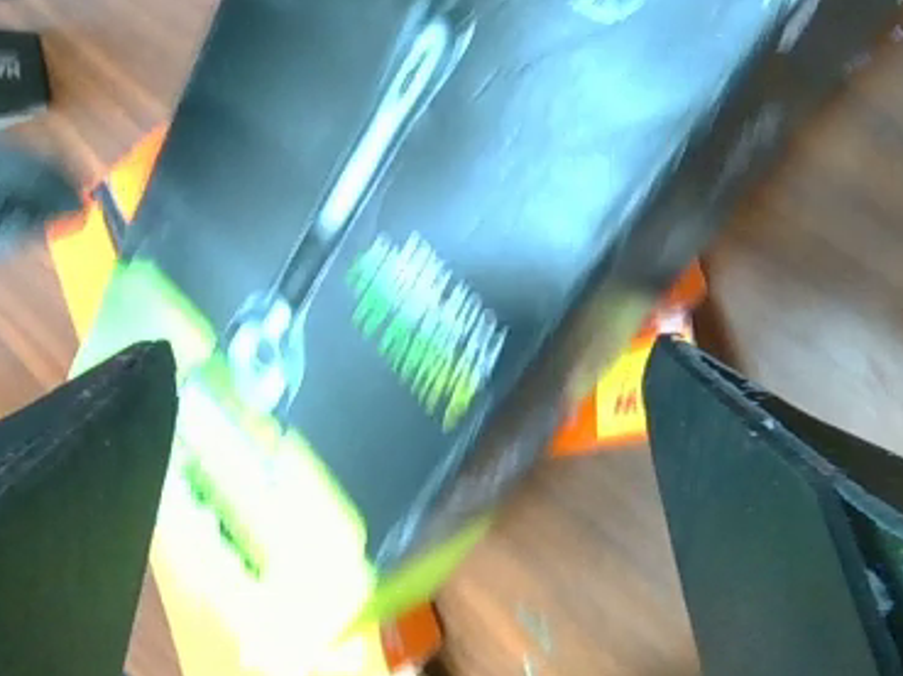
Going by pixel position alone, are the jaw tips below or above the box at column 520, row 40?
below
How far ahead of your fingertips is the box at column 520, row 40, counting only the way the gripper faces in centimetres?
4.1 cm
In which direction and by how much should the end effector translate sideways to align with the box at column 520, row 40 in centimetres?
right: 1.8 cm
